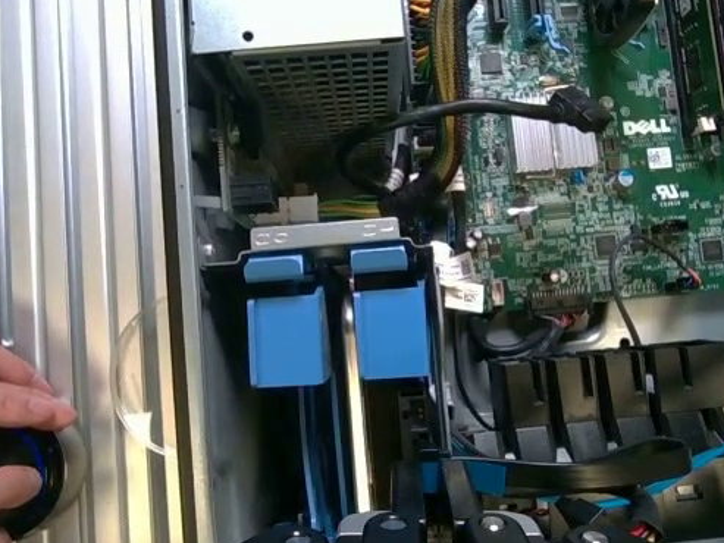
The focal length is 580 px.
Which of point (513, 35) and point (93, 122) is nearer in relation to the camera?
point (513, 35)

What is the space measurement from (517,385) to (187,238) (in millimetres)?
142

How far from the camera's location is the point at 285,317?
0.17 meters

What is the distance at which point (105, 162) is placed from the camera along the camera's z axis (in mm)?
344

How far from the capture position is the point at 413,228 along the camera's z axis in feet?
0.86

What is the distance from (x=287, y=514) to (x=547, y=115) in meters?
0.18

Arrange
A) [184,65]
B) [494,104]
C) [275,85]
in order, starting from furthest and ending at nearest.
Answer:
[494,104] → [275,85] → [184,65]

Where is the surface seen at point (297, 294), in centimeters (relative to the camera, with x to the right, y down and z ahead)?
(-1.9, 0.7, 17.3)

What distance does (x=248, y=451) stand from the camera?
0.20 meters

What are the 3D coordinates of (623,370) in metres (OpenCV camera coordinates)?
(0.106, 0.040, 0.229)

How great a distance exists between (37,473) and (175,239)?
205 mm

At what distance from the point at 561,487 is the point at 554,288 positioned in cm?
15.9

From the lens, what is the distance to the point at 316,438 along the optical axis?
193 millimetres

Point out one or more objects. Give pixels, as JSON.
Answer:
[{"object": "blue ring", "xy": [34, 449]}]

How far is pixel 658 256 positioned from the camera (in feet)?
1.00

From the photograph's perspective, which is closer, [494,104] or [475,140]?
[494,104]

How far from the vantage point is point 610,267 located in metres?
0.30

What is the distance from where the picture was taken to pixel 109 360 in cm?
33.4
